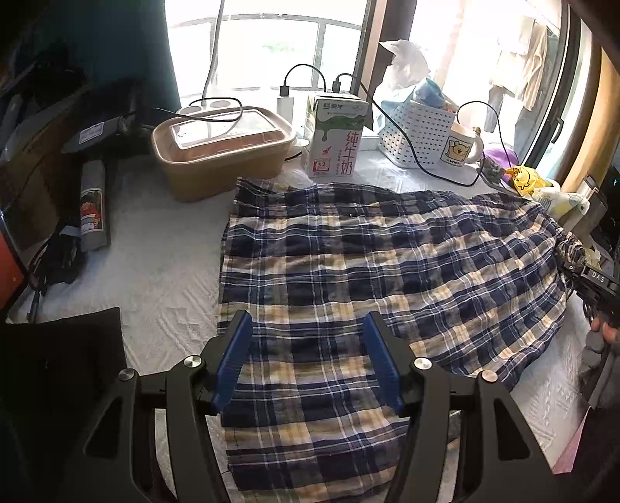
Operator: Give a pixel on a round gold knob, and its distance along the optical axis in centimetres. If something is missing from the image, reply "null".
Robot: null
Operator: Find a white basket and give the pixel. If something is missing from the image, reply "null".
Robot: 419,131
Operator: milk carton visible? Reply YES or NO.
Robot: YES.
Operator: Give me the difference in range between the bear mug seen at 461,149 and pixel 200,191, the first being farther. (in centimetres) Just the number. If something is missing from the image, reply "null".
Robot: 10.1
